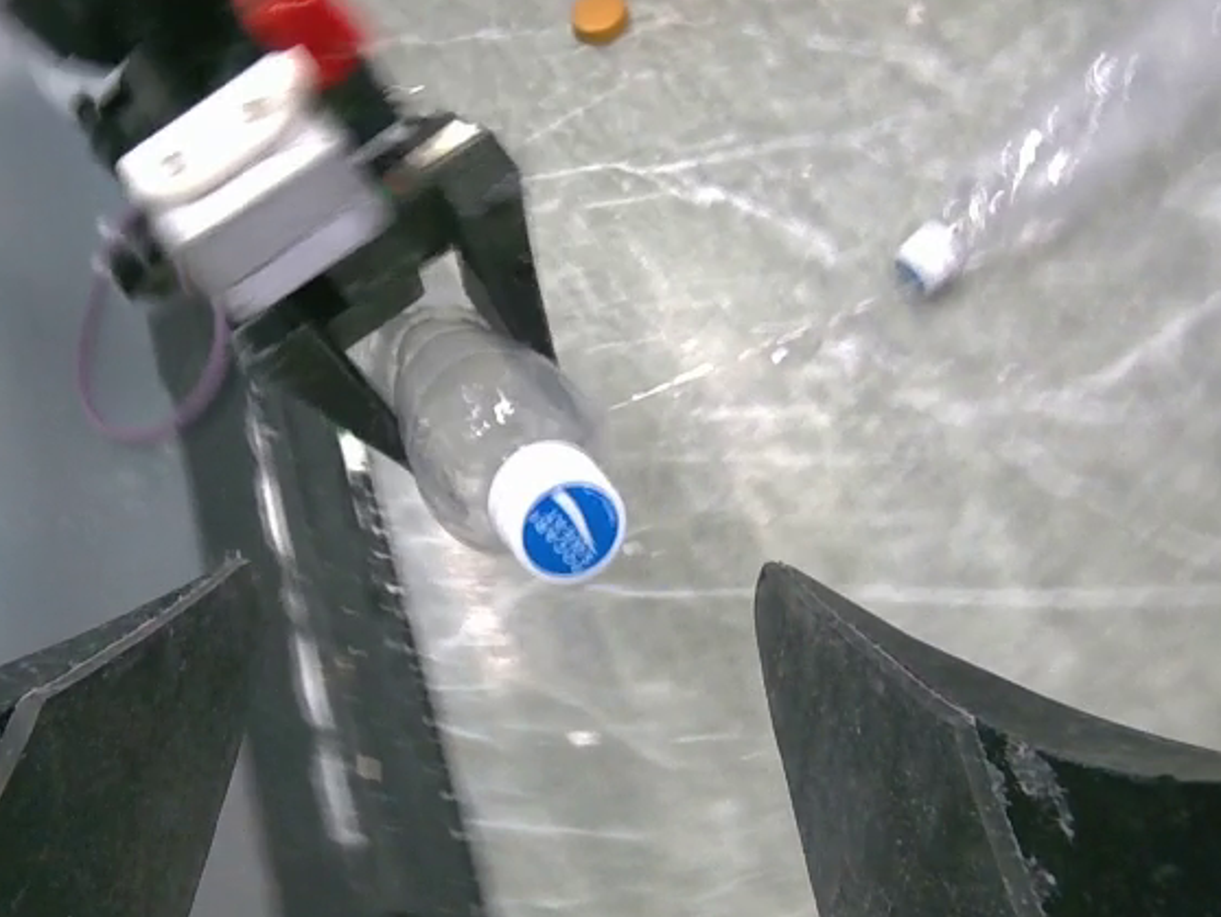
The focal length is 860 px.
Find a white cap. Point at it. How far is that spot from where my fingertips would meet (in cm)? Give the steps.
Where the fingertips would meet: pixel (508, 581), depth ≈ 14.9 cm
White cap: pixel (926, 261), depth ≈ 47.0 cm
Ahead = object depth - fingertip depth = 47.0 - 14.9 = 32.1 cm
Right of the fingertips ≈ 21.8 cm
Down from the fingertips ≈ -13.6 cm
Distance = √(ahead² + right² + down²) = √(32.1² + 21.8² + (-13.6)²) = 41.1 cm
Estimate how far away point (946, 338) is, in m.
0.48
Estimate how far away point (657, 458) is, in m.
0.50
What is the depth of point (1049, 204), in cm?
48.8
